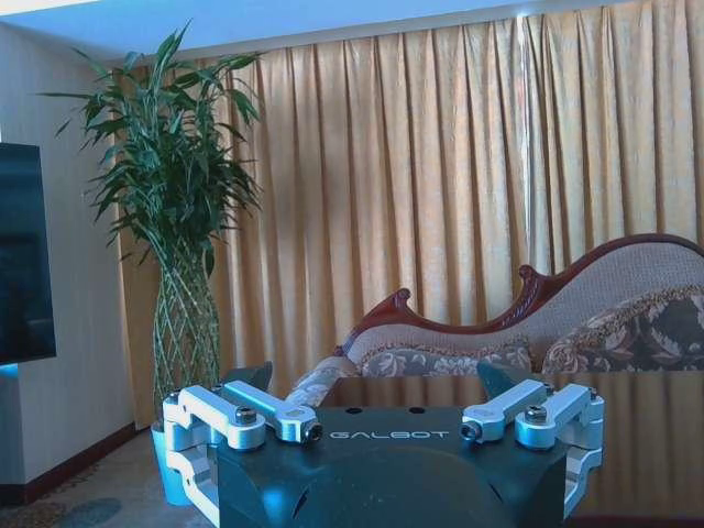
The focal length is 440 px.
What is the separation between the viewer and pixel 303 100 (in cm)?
260.7

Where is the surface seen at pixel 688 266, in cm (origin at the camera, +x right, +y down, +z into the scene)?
(139.7, -1.3, 179.5)

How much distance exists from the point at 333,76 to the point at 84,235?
68.06 inches

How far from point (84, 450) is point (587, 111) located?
339.2cm

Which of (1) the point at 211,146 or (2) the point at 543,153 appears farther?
(2) the point at 543,153

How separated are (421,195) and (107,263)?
76.80 inches

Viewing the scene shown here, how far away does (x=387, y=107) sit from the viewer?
254.8cm

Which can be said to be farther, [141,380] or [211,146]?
[141,380]

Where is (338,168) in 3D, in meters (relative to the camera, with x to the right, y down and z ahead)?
(-0.094, -0.604, 2.594)

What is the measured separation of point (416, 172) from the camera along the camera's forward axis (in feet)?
8.310

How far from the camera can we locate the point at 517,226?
2.450 meters

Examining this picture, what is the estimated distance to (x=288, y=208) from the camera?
2.639m

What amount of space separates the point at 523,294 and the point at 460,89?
1.267m

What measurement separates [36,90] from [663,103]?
3.339m

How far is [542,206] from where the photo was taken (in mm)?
2423

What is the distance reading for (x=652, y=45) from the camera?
235.9cm

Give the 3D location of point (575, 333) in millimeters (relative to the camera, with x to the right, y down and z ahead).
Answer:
(879, 254, 1707)

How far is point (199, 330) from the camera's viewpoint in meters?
2.019

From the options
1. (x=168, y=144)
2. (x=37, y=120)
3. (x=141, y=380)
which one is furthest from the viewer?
(x=141, y=380)

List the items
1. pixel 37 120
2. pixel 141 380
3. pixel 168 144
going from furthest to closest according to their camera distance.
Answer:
1. pixel 141 380
2. pixel 37 120
3. pixel 168 144

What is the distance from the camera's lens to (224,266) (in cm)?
269.3

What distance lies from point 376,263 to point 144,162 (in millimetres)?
1328
